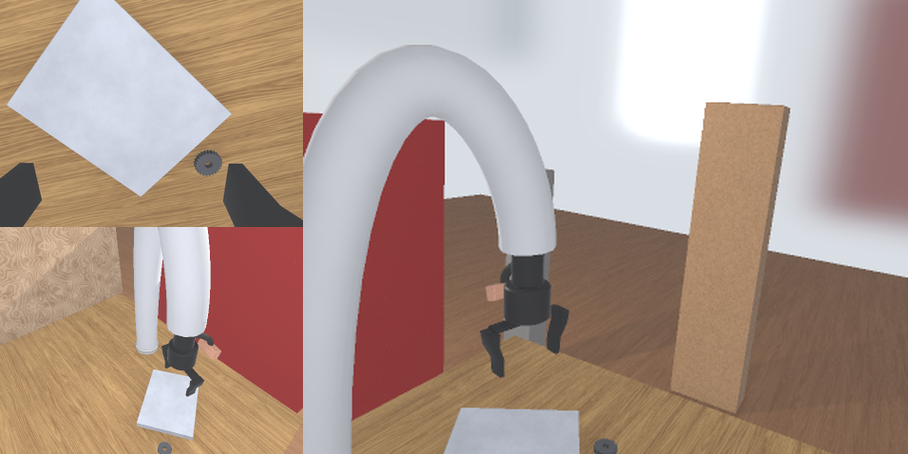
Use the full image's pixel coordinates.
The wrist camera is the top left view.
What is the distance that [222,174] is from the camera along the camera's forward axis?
0.898 feet

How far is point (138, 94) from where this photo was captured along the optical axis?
20.5 cm

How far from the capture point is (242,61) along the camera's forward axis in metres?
0.219

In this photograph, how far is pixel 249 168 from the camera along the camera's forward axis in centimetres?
27.1

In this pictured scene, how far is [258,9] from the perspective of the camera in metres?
0.200

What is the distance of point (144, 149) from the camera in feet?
0.751

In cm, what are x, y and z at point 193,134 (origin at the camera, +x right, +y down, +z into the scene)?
(4.9, 2.4, 22.4)

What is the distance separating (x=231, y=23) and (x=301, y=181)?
251 mm

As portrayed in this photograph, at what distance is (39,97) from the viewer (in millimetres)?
202

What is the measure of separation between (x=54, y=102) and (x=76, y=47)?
0.211ft

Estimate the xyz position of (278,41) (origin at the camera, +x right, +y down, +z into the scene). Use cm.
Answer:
(14.3, -8.2, 21.2)

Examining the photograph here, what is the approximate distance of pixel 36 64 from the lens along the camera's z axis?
0.190 m

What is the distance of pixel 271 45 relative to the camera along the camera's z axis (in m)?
0.214

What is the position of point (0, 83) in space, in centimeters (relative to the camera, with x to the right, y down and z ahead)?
(-17.6, -3.5, 21.8)

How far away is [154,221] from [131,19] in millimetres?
290
